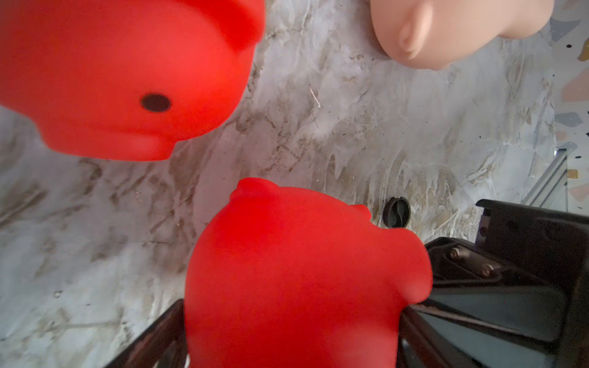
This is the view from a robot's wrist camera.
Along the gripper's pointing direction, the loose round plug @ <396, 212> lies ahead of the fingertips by 12.5 cm.
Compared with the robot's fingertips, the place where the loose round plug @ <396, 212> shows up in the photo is higher.
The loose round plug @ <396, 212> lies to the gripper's right.
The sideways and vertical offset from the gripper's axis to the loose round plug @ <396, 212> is 11.3 cm to the right and 3.1 cm down.
